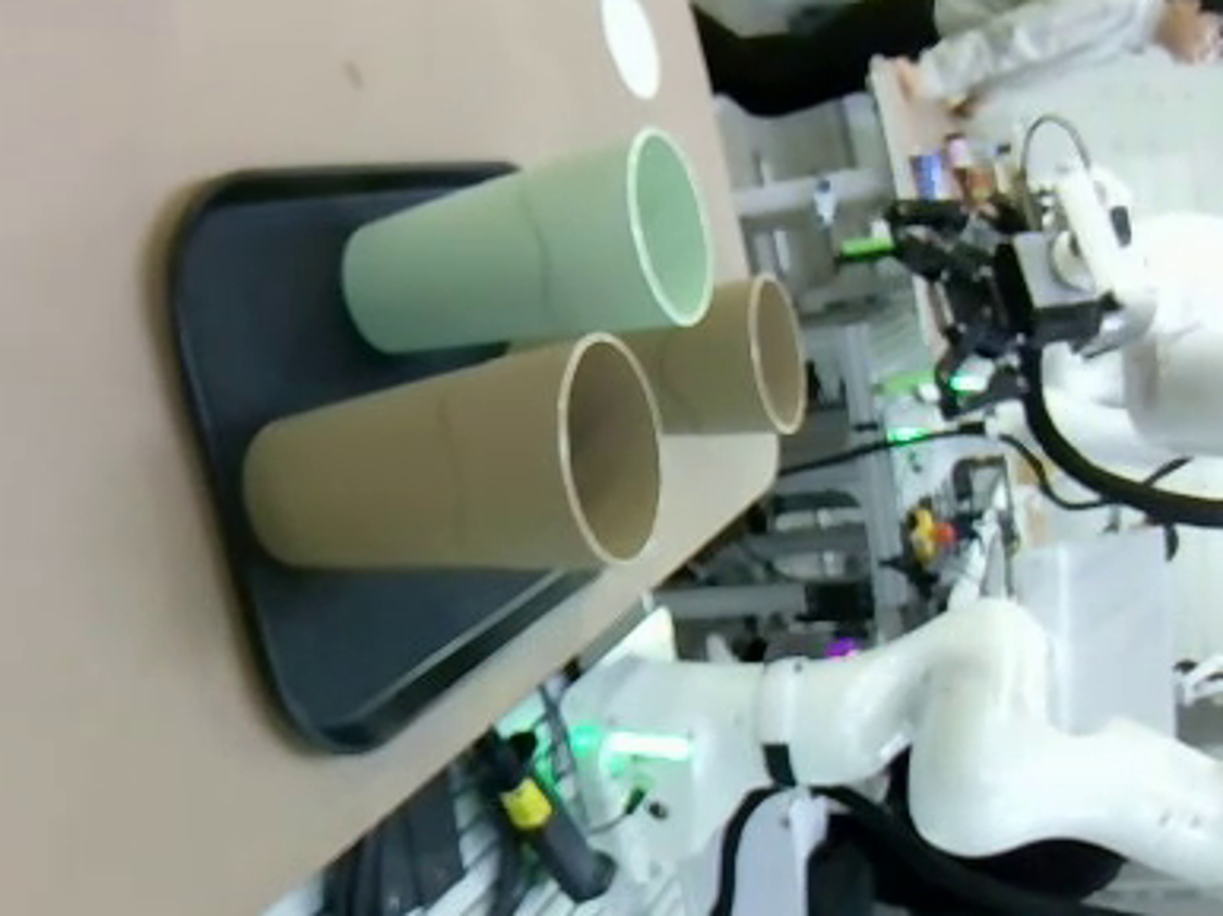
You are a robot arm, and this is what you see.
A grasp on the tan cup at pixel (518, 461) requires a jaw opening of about 7 cm.
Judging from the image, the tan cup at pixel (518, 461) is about 17 cm long.
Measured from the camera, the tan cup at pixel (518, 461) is 39 cm away.
